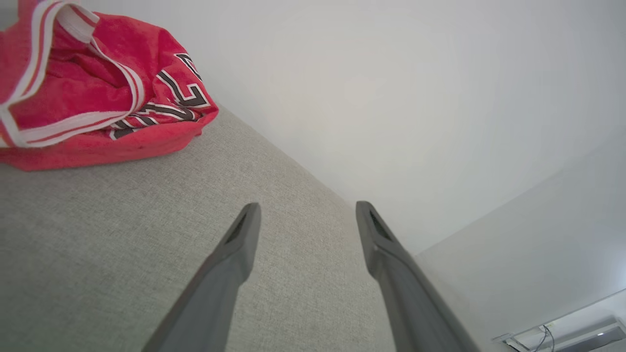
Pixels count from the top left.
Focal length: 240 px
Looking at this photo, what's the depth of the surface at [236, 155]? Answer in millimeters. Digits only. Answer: 322
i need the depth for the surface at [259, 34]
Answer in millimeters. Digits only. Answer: 455
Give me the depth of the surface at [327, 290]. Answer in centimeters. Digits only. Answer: 26.2
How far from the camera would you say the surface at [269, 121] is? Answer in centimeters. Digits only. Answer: 54.5
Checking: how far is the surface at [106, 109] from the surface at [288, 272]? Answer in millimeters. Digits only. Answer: 216
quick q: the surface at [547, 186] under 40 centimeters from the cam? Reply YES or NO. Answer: NO
